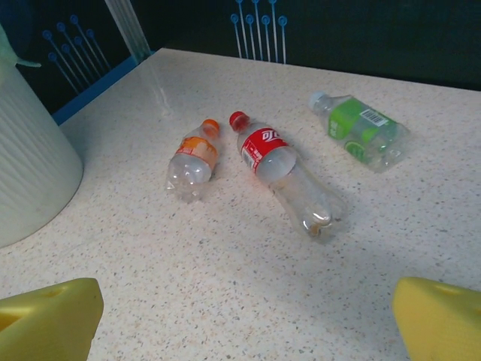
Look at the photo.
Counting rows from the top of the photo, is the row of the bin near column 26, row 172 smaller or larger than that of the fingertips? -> smaller
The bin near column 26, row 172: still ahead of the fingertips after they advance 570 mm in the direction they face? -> no
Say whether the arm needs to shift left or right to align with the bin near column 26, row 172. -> left
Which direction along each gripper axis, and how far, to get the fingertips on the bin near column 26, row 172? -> left: 293 mm, then down: 88 mm, then forward: 289 mm
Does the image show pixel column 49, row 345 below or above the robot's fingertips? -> below
